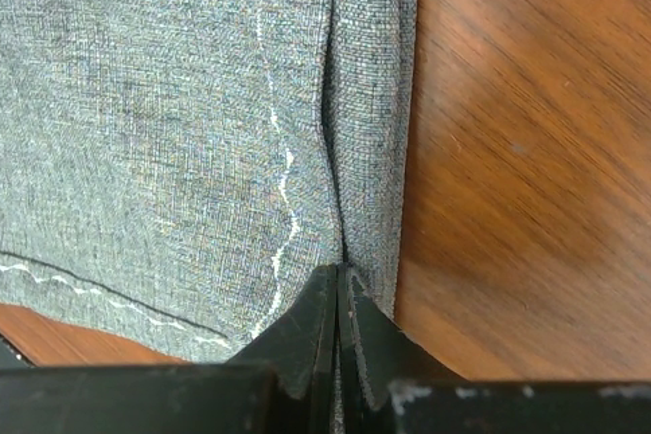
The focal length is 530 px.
How far forward until the jaws are level with the cloth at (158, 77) in metres?
Answer:
0.05 meters
How far to the left or right of where the gripper is pointing is the cloth in metres?
Answer:
0.06 meters left
